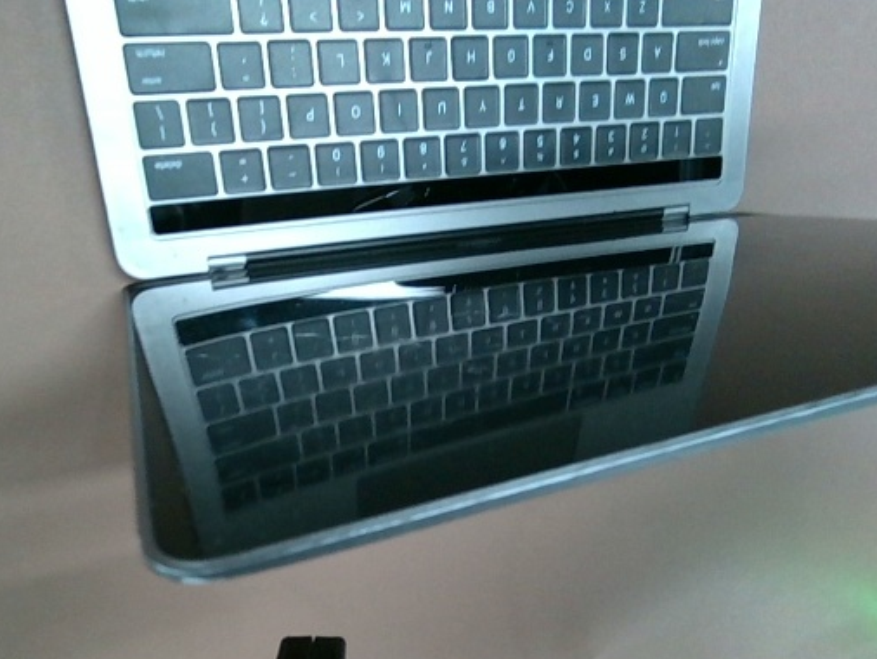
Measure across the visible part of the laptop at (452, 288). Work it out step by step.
True size ≈ 21.3 cm
Edge pixels: (130, 288), (725, 288)
Size in the image = 725 − 130 = 595 px
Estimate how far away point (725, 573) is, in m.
0.42
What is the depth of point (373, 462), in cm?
13.7
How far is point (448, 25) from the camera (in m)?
0.27
